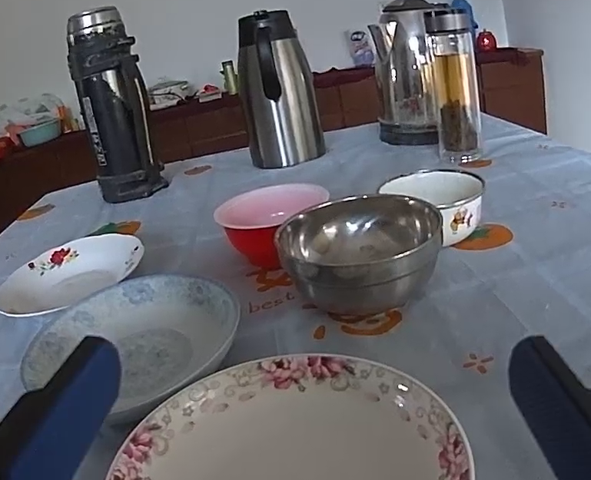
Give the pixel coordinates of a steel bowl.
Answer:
[361,250]

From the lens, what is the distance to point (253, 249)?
0.438m

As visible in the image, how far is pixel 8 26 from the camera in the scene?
245.0 cm

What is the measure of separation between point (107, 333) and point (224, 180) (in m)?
0.437

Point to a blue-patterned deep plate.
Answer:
(142, 335)

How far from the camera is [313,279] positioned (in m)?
0.319

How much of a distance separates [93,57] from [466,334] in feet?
2.224

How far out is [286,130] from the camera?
75.2 cm

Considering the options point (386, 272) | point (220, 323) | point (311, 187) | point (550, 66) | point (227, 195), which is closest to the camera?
point (386, 272)

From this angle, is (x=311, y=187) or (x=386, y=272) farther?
(x=311, y=187)

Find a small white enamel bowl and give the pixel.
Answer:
(439, 196)

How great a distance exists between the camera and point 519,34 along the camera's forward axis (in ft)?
8.071

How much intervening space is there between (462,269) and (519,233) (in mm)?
85

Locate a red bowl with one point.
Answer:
(269,220)

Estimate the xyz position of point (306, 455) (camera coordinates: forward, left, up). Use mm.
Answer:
(231, -5, -114)

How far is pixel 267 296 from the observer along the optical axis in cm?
40.4

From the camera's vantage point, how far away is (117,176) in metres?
0.755

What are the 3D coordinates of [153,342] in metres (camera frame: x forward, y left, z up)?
(0.359, 0.113, -0.083)

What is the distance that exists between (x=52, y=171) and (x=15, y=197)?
328 mm

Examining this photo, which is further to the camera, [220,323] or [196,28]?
[196,28]

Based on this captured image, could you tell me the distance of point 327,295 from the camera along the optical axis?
0.324 metres
